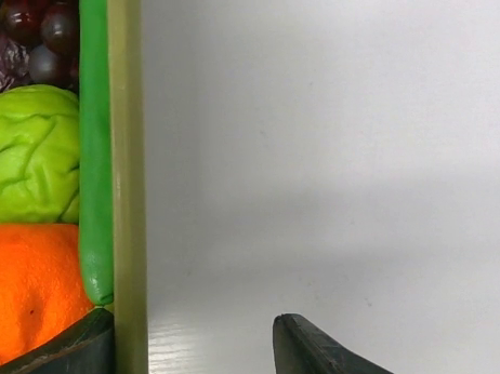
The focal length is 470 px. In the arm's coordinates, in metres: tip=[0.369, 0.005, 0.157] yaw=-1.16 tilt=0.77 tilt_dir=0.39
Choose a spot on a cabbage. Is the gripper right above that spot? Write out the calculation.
Cabbage: at (17, 154)
Where the gripper would land: (195, 262)
Gap right in the image ≈ -0.068 m
Gap up in the image ≈ 0.054 m
Image right, in the arm's axes = (cos(yaw), sin(yaw)) = (cos(-1.16), sin(-1.16)) = (0.399, -0.917)
Image up, in the arm's axes = (-sin(yaw), cos(yaw)) = (0.917, 0.399)
Move = gap right × image right + gap up × image up = -0.068 × (0.399, -0.917) + 0.054 × (0.917, 0.399) = (0.022, 0.084) m
New position = tip + move = (0.369, 0.005) + (0.022, 0.084) = (0.391, 0.089) m
Length of the move = √(0.022² + 0.084²) = 0.087 m
Lined up (within 0.02 m)? 0.087 ≥ 0.02, so no
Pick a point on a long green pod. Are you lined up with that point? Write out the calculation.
Long green pod: at (95, 162)
Where the gripper would land: (195, 262)
Gap right in the image ≈ -0.033 m
Gap up in the image ≈ 0.048 m
Image right, in the arm's axes = (cos(yaw), sin(yaw)) = (cos(-1.16), sin(-1.16)) = (0.399, -0.917)
Image up, in the arm's axes = (-sin(yaw), cos(yaw)) = (0.917, 0.399)
Move = gap right × image right + gap up × image up = -0.033 × (0.399, -0.917) + 0.048 × (0.917, 0.399) = (0.031, 0.049) m
New position = tip + move = (0.369, 0.005) + (0.031, 0.049) = (0.400, 0.054) m
Length of the move = √(0.031² + 0.049²) = 0.058 m
Lined up (within 0.02 m)? 0.058 ≥ 0.02, so no
